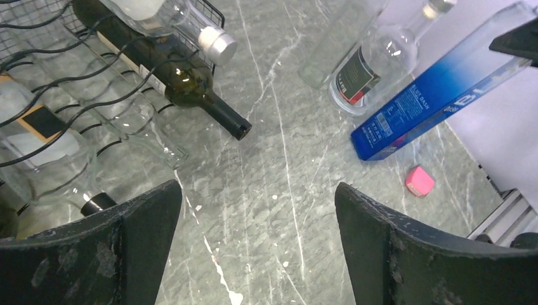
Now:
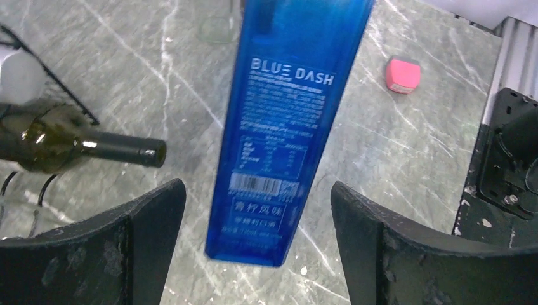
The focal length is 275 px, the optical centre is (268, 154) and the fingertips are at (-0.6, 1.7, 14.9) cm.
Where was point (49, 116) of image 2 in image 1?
[197, 70]
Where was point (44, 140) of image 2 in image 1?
[186, 82]
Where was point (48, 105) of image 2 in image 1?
[199, 64]
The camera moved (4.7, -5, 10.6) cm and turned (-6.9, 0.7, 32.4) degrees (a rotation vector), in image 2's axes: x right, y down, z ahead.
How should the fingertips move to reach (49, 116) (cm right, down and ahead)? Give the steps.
In image 1: (197, 70)
Lens distortion: small
Corrected for the turn = (197, 70) rotated by (6.9, -0.7, -32.4) degrees = (146, 89)
Disparity in x = 146 - 49 = 97 px
Pixels from centre = 146 - 268 = -122 px
Depth = (focal length * move right - pixels from centre * move ahead) / disparity = (275 * 4.7 - (-122) * 10.6) / 97 = (1292.5 - (-1293.2)) / 97 = 2585.7 / 97 = 26.7 cm
Right of the camera: about -21.6 cm
Down from the camera: about -3.7 cm
From the fingertips = (right, down, depth) - fingertips = (-21.6, -3.7, 26.7) - (-0.6, 1.7, 14.9) = (-21.0, -5.4, 11.8) cm
If I closed now, would that point be between the fingertips? no
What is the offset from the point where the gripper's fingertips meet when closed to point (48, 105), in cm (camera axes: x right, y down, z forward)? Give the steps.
In image 1: (199, 64)
Lens distortion: small
Corrected for the turn = (199, 64) rotated by (6.9, -0.7, -32.4) degrees = (144, 82)
Disparity in x = 144 - 48 = 96 px
Pixels from centre = 144 - 268 = -124 px
Depth = (focal length * move right - pixels from centre * move ahead) / disparity = (275 * 4.7 - (-124) * 10.6) / 96 = (1292.5 - (-1314.4)) / 96 = 2606.9 / 96 = 27.2 cm
Right of the camera: about -22.1 cm
Down from the camera: about -4.8 cm
From the fingertips = (right, down, depth) - fingertips = (-22.1, -4.8, 27.2) - (-0.6, 1.7, 14.9) = (-21.5, -6.5, 12.3) cm
If I closed now, would that point be between the fingertips? no
